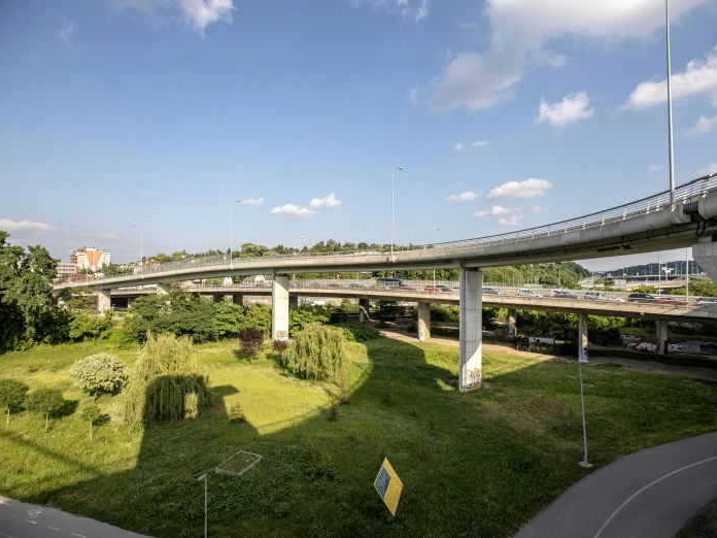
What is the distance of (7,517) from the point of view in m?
13.0

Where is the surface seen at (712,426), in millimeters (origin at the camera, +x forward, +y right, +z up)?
(21989, 21404, -9514)

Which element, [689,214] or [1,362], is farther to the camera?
[1,362]

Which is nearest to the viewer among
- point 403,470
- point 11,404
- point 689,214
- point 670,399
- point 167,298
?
point 689,214

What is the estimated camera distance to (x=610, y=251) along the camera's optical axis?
22113 mm

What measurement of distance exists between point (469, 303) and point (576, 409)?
10191 millimetres

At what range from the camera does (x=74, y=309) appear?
56.8 metres

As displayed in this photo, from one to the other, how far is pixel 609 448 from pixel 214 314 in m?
44.0

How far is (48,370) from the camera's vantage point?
110 feet

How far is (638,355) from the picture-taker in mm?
44004

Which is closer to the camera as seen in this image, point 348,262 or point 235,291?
point 348,262

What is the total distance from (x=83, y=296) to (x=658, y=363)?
86712 mm

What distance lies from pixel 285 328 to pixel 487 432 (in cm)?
3280

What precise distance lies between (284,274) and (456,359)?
24.5m

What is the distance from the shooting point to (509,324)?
5821cm

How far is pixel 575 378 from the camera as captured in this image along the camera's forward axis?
3271 cm

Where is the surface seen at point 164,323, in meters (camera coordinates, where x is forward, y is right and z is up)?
(43.94, -23.50, -6.57)

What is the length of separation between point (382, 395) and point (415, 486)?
12325 millimetres

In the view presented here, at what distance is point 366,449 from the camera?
60.2 ft

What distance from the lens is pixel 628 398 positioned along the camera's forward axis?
2732 centimetres

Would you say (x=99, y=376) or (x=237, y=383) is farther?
(x=237, y=383)

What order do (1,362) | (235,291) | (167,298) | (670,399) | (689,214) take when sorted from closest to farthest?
1. (689,214)
2. (670,399)
3. (1,362)
4. (167,298)
5. (235,291)

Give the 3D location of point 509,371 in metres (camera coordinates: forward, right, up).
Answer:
(35.51, 14.76, -10.04)
